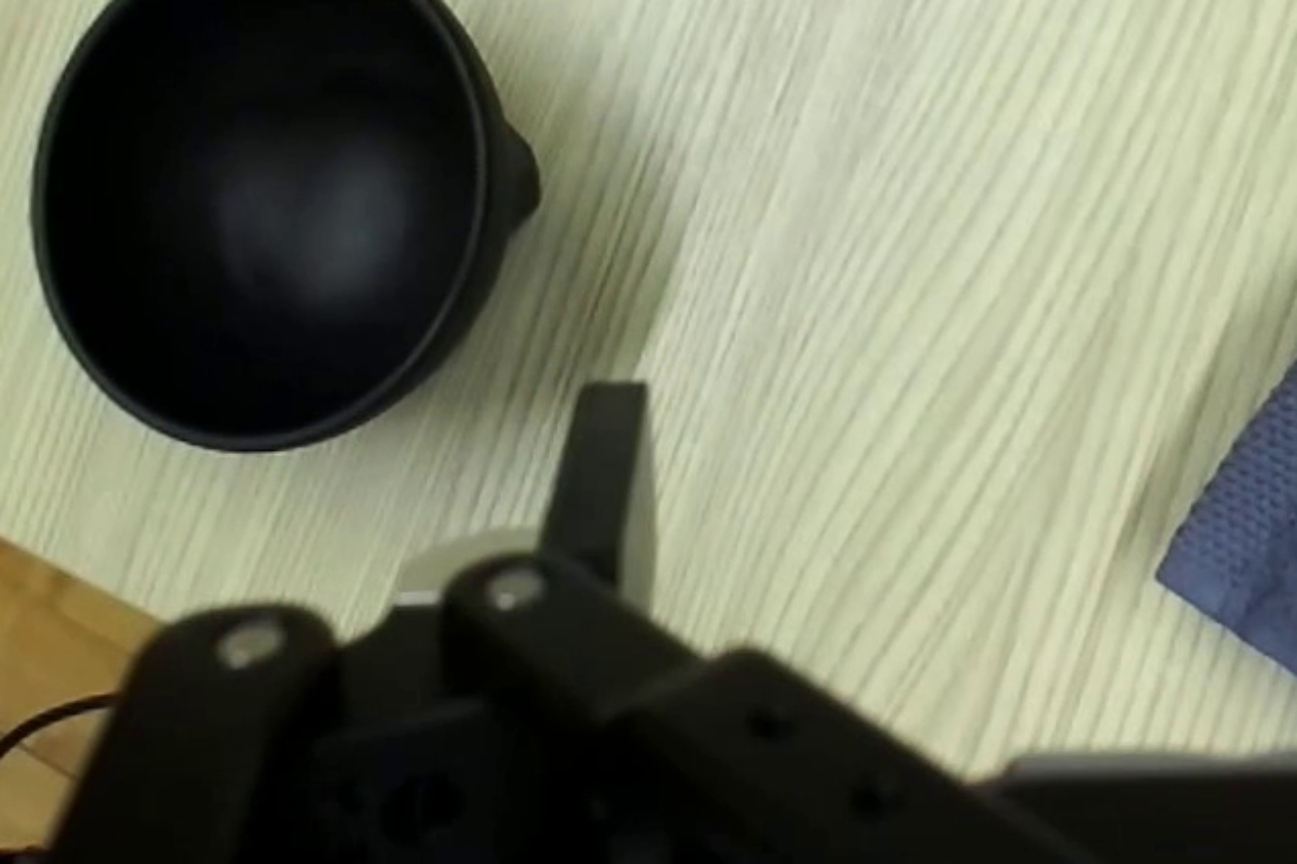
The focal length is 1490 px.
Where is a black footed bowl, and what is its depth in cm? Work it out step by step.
Location: (284, 164)
Edge pixels: (87, 370), (447, 11)
Span in pixels = sqrt((447 - 87)^2 + (370 - 11)^2) = 508 px
True span ≈ 12.3 cm
Depth = focal length * true span / span in pixels = 1490 * 12.3 / 508 = 36.1 cm
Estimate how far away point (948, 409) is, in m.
0.356
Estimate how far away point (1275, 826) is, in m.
0.090
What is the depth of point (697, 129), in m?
0.380
